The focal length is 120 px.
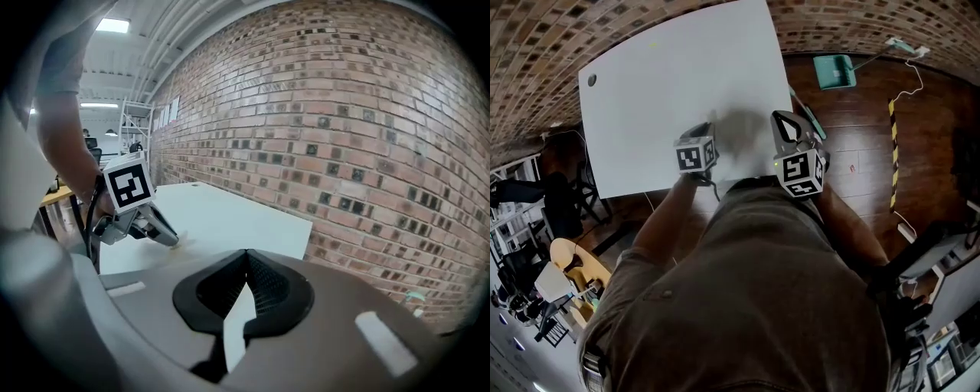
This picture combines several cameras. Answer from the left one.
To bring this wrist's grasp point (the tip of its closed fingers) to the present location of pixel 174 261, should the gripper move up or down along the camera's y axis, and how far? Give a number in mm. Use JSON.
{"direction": "down", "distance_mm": 81}

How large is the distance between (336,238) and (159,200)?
30.91 inches

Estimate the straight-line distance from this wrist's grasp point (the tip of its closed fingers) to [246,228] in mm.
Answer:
250

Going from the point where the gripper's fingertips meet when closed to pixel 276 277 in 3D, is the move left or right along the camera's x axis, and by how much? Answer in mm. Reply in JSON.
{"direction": "right", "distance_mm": 27}

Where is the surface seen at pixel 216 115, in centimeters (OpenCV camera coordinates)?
(-20.5, -52.8, 68.2)

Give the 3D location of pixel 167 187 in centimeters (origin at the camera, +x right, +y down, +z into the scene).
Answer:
(-47.7, -3.6, 61.5)

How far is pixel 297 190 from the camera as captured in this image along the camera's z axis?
475 millimetres

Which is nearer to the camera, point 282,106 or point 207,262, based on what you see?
point 207,262

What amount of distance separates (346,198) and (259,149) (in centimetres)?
44.2

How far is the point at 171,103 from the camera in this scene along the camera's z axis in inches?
44.10

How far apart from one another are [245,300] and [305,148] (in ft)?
1.69

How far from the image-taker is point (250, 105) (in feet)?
1.75

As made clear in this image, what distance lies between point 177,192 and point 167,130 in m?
1.24

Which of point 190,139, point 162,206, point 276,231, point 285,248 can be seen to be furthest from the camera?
point 190,139

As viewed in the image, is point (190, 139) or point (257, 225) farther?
point (190, 139)

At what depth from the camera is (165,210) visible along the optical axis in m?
0.38

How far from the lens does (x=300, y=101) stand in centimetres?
39.3

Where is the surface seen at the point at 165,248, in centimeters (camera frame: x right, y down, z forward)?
(-18.1, 12.3, 21.4)

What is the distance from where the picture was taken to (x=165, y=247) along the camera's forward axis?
0.22 meters

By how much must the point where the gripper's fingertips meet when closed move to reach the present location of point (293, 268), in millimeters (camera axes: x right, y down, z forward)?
(41, 0, -36)

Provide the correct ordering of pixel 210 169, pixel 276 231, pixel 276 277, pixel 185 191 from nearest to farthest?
pixel 276 277 → pixel 276 231 → pixel 185 191 → pixel 210 169

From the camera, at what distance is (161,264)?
0.17 metres

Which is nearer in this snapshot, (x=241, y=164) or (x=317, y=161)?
(x=317, y=161)

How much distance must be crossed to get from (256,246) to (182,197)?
426mm

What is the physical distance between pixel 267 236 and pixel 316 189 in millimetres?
285

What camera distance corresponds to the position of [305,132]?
414mm

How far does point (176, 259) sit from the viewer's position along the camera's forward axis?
0.19 metres
